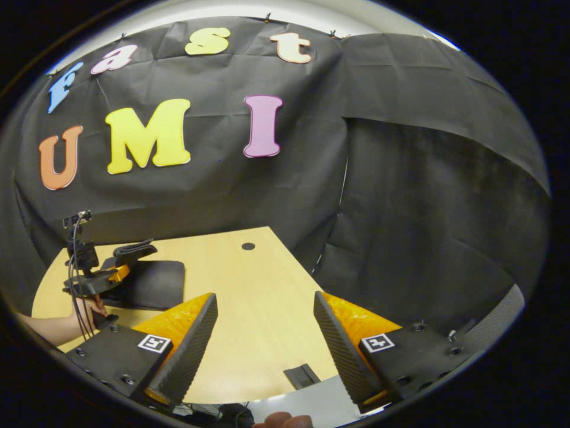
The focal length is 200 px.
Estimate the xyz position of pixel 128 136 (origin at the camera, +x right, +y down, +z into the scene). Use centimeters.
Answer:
(-57.1, -34.1, 46.7)

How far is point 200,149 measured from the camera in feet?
2.040

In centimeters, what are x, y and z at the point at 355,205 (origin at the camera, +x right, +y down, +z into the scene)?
(35.9, -5.1, 91.9)

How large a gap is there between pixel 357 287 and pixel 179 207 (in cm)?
103.4

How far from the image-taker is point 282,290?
19.86 inches

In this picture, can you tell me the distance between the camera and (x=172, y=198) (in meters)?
0.638

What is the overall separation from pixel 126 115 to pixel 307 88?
2.579ft

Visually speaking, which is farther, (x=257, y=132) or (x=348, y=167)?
(x=348, y=167)

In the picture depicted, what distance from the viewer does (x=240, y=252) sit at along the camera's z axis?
0.664 m

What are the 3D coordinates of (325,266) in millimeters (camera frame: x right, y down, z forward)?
(255, 364, 1125)

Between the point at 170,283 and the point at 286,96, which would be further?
the point at 286,96

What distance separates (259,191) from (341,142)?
496mm

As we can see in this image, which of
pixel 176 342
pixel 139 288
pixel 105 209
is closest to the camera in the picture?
pixel 176 342

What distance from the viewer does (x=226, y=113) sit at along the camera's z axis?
61.3 centimetres

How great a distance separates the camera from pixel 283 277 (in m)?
0.559

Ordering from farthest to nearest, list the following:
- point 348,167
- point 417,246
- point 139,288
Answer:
point 348,167, point 417,246, point 139,288

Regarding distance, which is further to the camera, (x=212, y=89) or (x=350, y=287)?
(x=350, y=287)

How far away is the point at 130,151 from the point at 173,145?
0.178 meters

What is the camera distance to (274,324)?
386 mm

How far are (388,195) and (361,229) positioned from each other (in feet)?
0.808

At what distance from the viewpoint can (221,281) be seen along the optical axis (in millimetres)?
514

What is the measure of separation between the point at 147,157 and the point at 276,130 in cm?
53.5

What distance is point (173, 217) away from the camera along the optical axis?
0.668m
